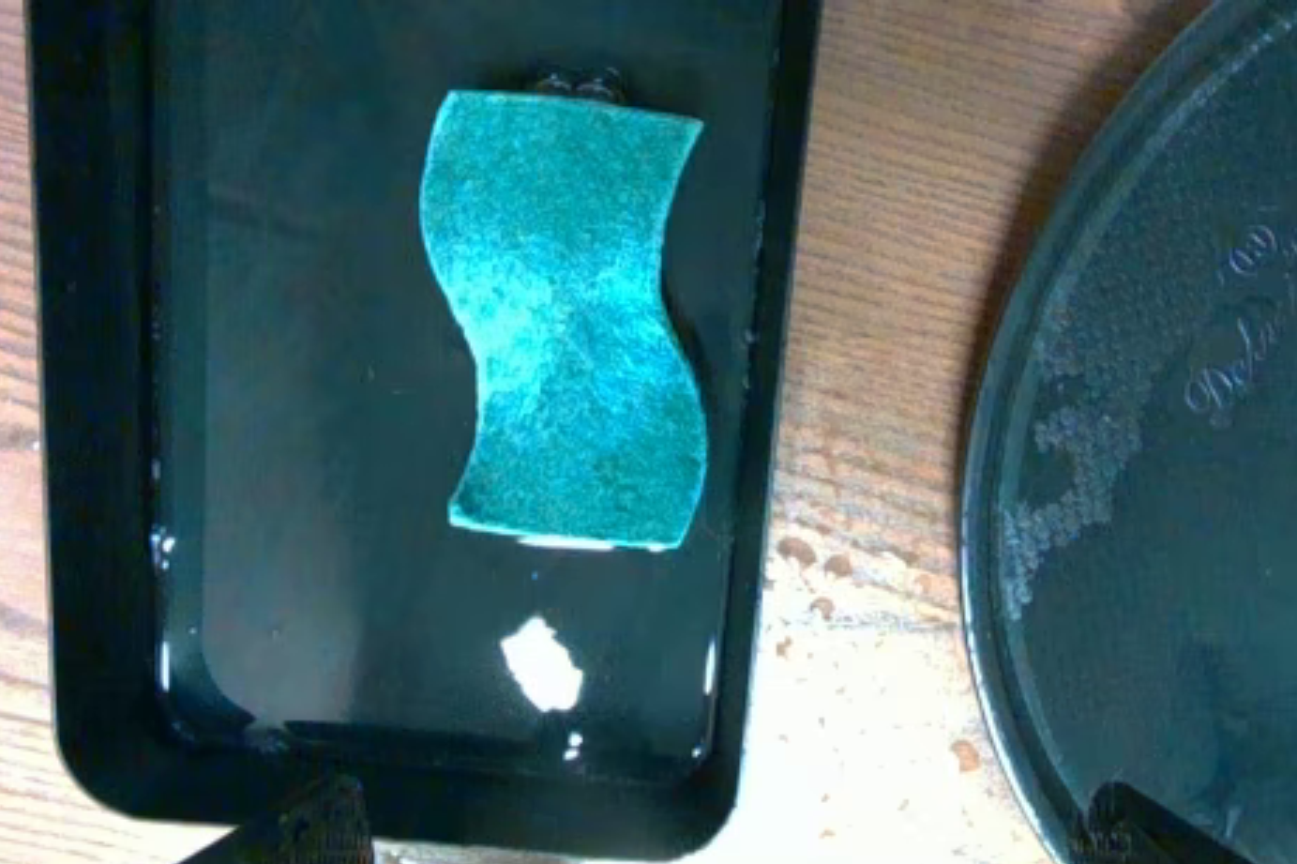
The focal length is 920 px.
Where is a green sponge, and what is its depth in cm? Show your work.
Location: (552, 170)
Edges: (558, 100), (566, 545)
Apparent size = √((566 − 558)² + (545 − 100)²) = 445 px
Real size ≈ 11.2 cm
Distance from the camera = focal length × real size ÷ apparent size = 920 × 11.2 ÷ 445 = 23.2 cm
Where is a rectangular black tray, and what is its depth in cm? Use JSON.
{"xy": [288, 617], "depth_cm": 27.9}
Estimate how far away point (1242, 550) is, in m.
0.278
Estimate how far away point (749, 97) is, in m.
0.253
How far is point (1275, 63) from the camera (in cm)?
25.0
